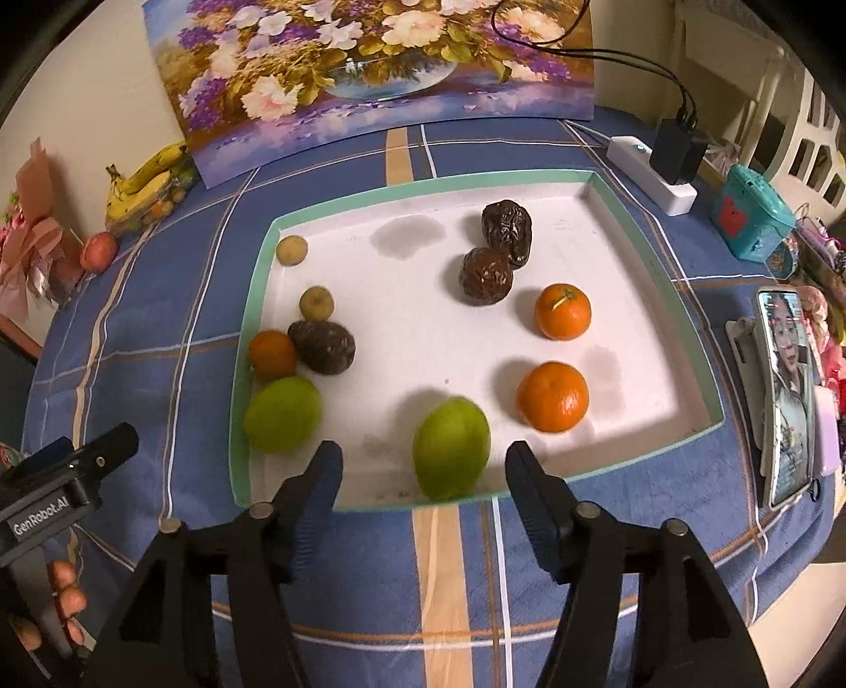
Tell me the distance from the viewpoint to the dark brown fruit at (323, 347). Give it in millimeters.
179
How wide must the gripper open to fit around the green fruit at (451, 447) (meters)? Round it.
0.04
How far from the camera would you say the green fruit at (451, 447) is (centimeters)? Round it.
14
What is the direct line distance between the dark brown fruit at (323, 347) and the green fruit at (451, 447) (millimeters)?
91
